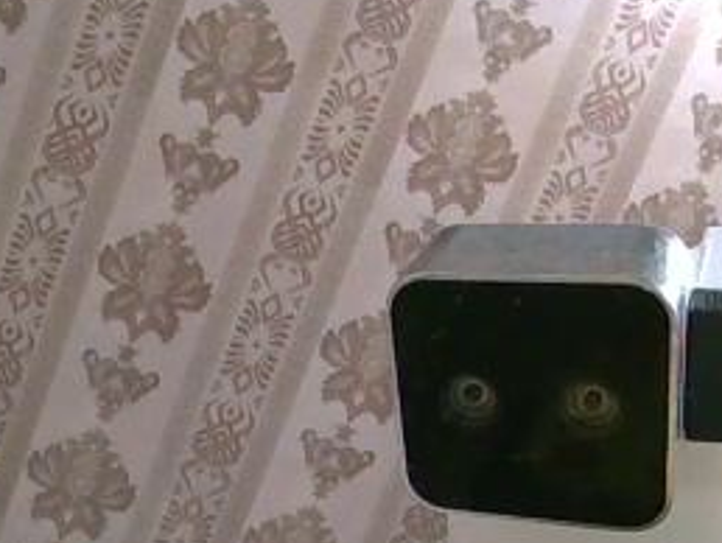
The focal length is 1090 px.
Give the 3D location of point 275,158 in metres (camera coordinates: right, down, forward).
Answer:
(-0.051, -0.064, 0.647)

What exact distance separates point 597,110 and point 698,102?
0.199 feet

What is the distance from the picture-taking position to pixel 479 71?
65.5 cm

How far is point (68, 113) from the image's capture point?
0.630 metres

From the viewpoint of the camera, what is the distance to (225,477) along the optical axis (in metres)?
0.666

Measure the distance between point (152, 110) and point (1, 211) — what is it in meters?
0.106

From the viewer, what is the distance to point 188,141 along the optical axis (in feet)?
2.100

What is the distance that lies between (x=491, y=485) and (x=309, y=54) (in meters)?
0.498

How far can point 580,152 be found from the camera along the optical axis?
668 mm

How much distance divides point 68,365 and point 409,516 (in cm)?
23.3

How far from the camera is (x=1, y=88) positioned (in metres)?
0.624

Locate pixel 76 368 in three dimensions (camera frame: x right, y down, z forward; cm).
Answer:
(-17.2, 5.9, 64.7)

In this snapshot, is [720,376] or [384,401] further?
[384,401]

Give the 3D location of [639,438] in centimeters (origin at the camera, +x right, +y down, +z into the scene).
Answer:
(4.1, 2.5, 16.2)

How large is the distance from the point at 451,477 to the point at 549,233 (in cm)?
4.1

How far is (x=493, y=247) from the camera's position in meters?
0.169

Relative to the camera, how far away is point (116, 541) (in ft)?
2.173

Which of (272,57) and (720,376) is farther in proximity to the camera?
(272,57)

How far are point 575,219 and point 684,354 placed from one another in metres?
0.523

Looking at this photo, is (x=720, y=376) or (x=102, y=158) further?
(x=102, y=158)

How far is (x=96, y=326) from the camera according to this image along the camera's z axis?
646mm
